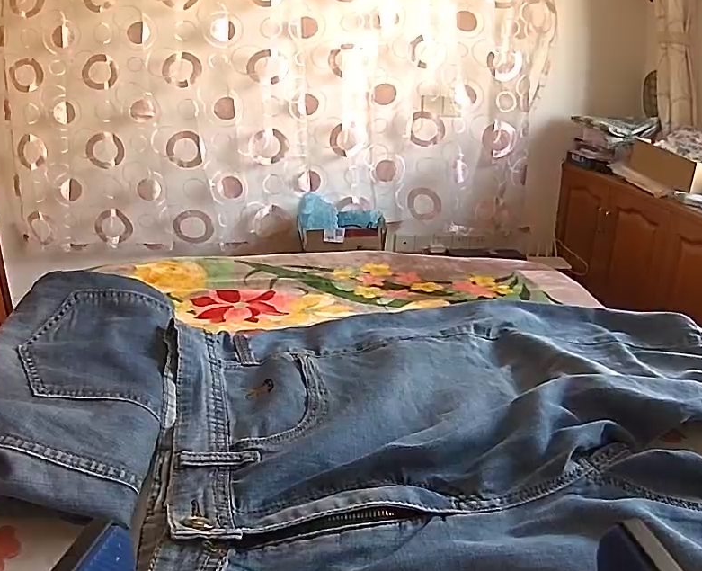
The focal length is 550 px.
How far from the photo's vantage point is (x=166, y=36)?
182.4cm

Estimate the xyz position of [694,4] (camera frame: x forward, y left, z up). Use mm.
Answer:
(1700, -1319, 1175)

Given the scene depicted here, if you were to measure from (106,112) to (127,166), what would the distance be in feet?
0.75

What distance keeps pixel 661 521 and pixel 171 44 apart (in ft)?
6.74

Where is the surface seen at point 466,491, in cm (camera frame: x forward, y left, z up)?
(30.9, -6.9, -12.1)

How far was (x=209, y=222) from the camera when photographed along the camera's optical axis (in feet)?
6.89

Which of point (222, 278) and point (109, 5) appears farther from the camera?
point (109, 5)

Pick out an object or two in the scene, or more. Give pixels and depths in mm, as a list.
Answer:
- floral bed (342, 295): 1312 mm
- jeans (468, 542): 266 mm
- circle-patterned curtain (271, 84): 1968 mm

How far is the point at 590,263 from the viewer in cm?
205.3

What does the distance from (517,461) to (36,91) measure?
213.0cm

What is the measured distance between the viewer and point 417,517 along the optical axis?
28.7 cm

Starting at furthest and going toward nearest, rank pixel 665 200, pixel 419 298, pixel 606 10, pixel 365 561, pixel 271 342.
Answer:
pixel 606 10 → pixel 665 200 → pixel 419 298 → pixel 271 342 → pixel 365 561

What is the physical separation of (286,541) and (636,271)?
1855 millimetres

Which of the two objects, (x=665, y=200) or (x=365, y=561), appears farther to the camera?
(x=665, y=200)

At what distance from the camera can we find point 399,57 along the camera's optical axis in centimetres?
199.9

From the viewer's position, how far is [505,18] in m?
1.97

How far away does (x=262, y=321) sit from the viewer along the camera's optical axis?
1.14m

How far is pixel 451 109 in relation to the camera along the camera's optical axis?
6.808 feet
